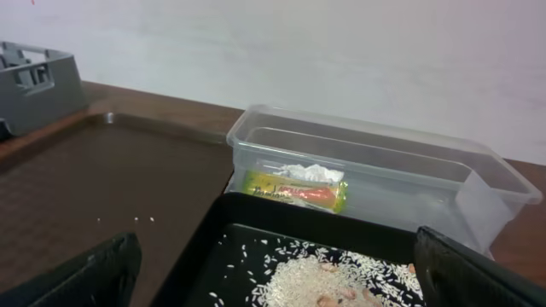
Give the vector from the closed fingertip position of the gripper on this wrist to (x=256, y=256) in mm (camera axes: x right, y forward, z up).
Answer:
(-15, 196, -74)

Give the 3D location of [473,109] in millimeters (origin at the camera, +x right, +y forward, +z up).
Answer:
(394, 531, 83)

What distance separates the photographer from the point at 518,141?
541 mm

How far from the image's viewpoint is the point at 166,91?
2.155ft

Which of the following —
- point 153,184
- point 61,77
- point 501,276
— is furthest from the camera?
point 61,77

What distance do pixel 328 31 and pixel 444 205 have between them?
1.194 ft

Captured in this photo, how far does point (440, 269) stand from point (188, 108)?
0.59 metres

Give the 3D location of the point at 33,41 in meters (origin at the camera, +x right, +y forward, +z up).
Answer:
(-0.578, 0.670, 0.271)

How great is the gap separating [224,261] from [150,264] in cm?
7.2

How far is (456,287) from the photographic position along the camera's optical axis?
6.8 centimetres

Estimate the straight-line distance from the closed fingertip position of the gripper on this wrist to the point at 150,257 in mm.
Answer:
229

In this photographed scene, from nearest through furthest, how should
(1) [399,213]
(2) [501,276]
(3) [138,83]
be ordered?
(2) [501,276] → (1) [399,213] → (3) [138,83]

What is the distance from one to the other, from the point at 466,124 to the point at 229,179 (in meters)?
0.48

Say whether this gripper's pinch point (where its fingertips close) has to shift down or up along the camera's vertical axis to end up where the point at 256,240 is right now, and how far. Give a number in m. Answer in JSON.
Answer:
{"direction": "down", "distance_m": 0.063}

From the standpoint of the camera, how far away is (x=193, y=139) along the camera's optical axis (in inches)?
19.42

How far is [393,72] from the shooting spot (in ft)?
1.74

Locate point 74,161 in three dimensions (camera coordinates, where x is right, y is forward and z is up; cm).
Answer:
(-28.5, 39.9, -1.4)

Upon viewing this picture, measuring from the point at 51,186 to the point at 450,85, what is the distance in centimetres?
66.5

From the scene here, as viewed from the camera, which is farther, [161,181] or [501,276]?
[161,181]

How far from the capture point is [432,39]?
1.614 feet

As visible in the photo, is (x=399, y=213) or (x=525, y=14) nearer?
(x=399, y=213)

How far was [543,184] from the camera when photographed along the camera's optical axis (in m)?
0.49

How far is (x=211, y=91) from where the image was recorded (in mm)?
632

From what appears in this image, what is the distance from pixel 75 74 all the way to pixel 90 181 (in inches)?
11.54

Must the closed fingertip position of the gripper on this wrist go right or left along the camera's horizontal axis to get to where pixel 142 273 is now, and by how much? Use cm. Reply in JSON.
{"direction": "left", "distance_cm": 12.1}

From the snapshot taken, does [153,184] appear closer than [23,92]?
Yes

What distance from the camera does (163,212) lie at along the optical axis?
1.084 feet
